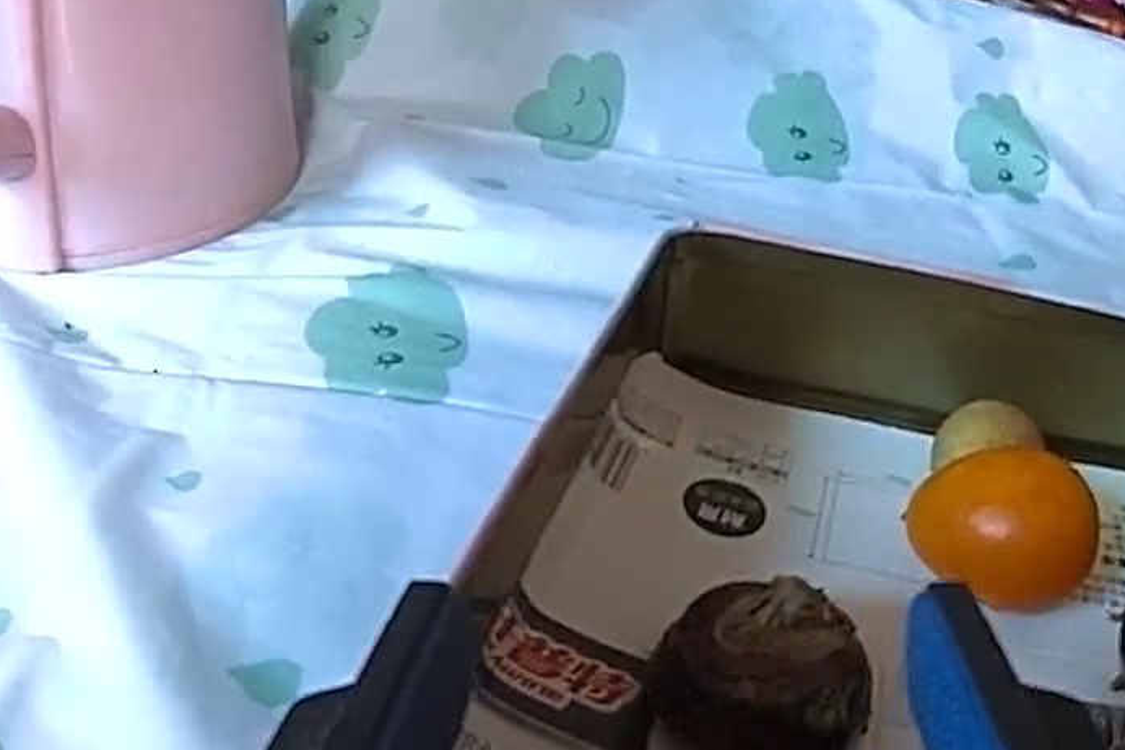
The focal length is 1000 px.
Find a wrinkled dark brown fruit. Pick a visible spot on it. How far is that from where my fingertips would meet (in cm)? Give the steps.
Where the fingertips would meet: at (682, 613), depth: about 13.1 cm
Wrinkled dark brown fruit: at (761, 667), depth: about 15.4 cm
Forward = object depth - fingertip depth = 15.4 - 13.1 = 2.3 cm
Right of the fingertips: about 1.3 cm
Down from the fingertips: about 1.6 cm
Distance = sqrt(forward^2 + right^2 + down^2) = sqrt(2.3^2 + 1.3^2 + 1.6^2) = 3.1 cm
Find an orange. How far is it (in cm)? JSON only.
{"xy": [1005, 521], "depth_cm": 18.7}
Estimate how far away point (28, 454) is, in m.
0.195
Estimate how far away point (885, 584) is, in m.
0.204
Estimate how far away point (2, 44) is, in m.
0.238
